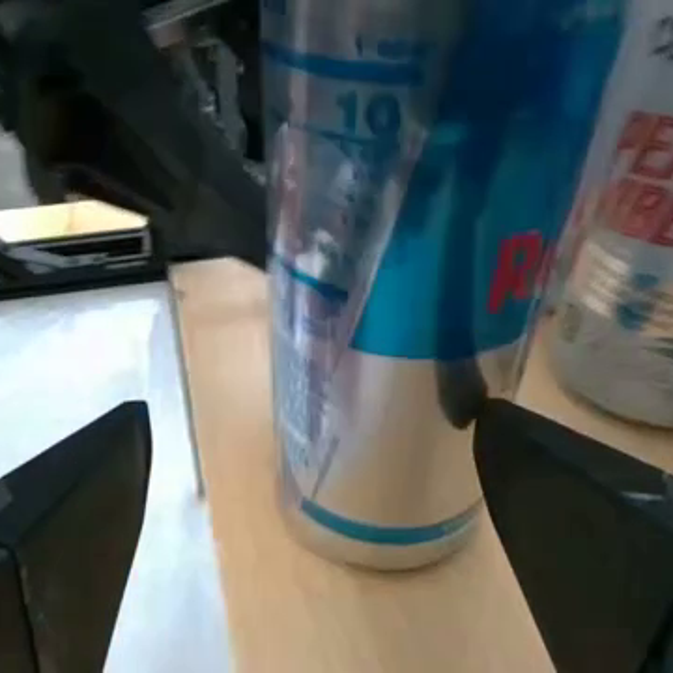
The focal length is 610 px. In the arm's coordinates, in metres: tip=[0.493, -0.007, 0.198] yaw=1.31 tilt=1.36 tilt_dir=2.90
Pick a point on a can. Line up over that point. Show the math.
Can: pixel (380, 301)
Where the gripper would land: (314, 599)
Error right in the image: about 0.010 m
Error up in the image: about 0.001 m
Image right, in the arm's axes = (cos(yaw), sin(yaw)) = (cos(1.31), sin(1.31)) = (0.258, 0.966)
Image up, in the arm's axes = (-sin(yaw), cos(yaw)) = (-0.966, 0.258)
Move = error right * image right + error up * image up = 0.010 * (0.258, 0.966) + 0.001 * (-0.966, 0.258) = (0.002, 0.010) m
New position = tip + move = (0.493, -0.007) + (0.002, 0.010) = (0.495, 0.003) m
Length of the move = sqrt(0.002^2 + 0.010^2) = 0.010 m
Lined up to begin with (within 0.02 m)? 0.010 < 0.02, so yes
